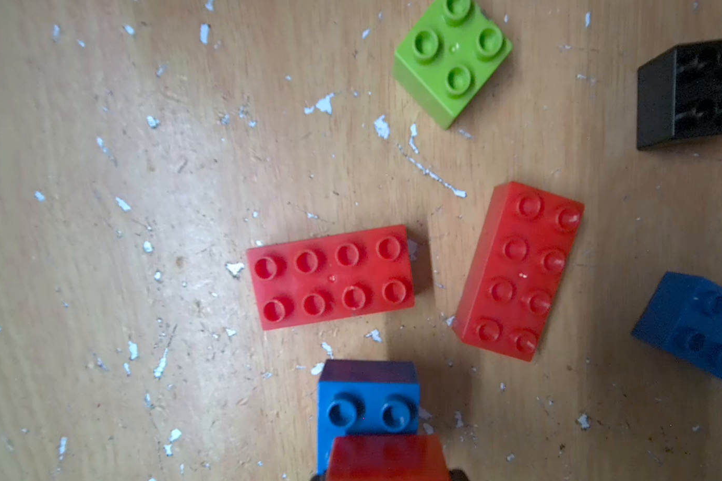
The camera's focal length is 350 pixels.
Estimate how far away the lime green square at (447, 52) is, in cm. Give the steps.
Physical size ≈ 3.1 cm
Endpoints: (415, 26), (484, 83)
Apparent size = sqrt((484 - 415)^2 + (83 - 26)^2) = 89 px
Depth = focal length * physical size / apparent size = 350 * 3.1 / 89 = 12.2 cm
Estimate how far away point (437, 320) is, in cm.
16.1
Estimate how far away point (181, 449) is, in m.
0.17
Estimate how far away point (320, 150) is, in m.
0.15
